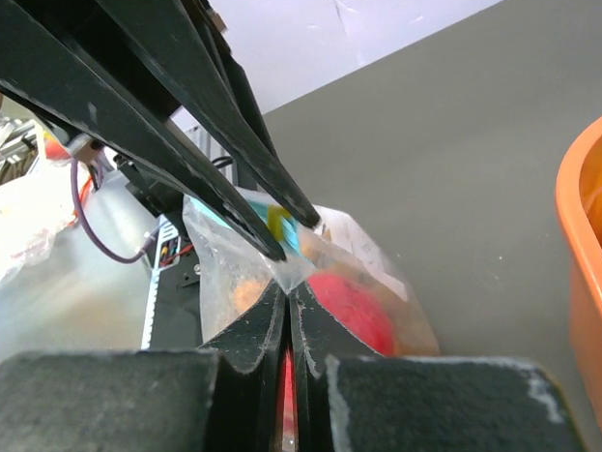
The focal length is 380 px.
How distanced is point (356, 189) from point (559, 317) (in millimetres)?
254

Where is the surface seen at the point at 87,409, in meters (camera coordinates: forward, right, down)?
(0.030, -0.017, 0.015)

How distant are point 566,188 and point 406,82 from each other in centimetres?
45.5

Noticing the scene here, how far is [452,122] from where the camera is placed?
18.95 inches

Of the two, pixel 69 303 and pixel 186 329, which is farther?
pixel 69 303

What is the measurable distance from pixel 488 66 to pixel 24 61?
575 mm

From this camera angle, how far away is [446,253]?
367 millimetres

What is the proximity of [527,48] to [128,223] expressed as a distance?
656 millimetres

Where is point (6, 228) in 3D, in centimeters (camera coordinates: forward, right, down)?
(63.2, -50.1, 0.5)

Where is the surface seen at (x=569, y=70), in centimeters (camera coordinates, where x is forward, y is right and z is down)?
(45.8, 32.6, -18.9)

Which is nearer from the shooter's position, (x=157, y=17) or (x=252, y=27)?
(x=157, y=17)

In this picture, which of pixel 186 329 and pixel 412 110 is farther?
pixel 412 110

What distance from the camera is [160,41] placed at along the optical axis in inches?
3.73

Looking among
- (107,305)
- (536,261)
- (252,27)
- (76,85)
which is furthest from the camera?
(252,27)

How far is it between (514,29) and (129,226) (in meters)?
0.669

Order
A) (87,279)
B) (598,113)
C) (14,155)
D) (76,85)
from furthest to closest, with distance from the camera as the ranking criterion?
(14,155) → (87,279) → (598,113) → (76,85)

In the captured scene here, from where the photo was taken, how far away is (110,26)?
0.113 metres

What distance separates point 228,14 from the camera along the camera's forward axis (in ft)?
2.096

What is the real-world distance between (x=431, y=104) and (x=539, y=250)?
0.887 feet

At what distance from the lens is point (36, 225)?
0.664 metres

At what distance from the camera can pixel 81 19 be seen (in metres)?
0.105

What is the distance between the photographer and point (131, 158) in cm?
10.3

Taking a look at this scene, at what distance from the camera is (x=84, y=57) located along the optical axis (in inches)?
3.66
